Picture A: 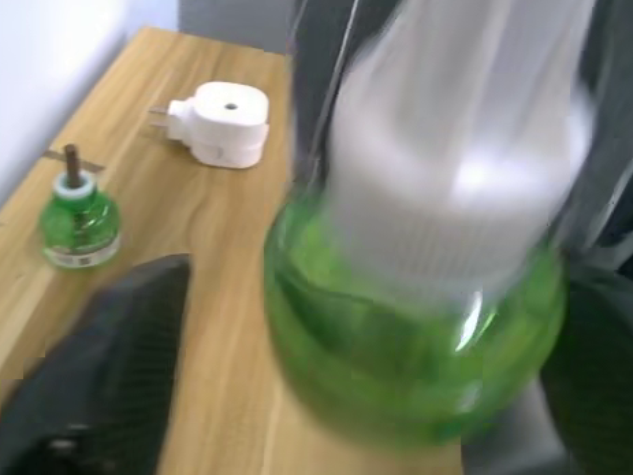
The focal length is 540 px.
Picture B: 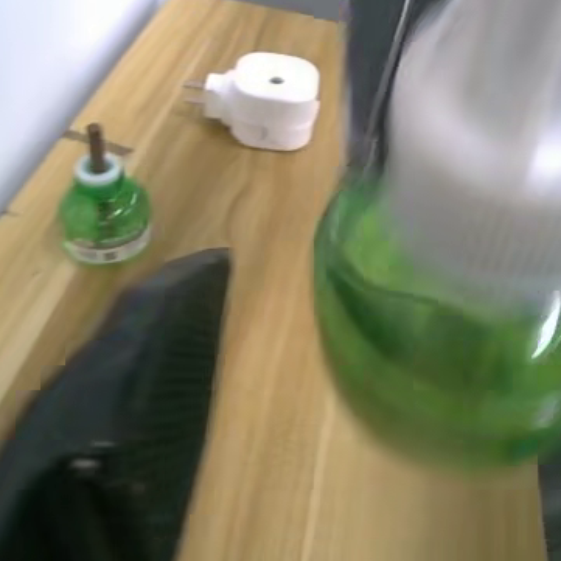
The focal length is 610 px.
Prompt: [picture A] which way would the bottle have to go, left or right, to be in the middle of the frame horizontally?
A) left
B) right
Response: B) right

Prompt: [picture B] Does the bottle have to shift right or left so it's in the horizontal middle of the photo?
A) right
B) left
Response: A) right

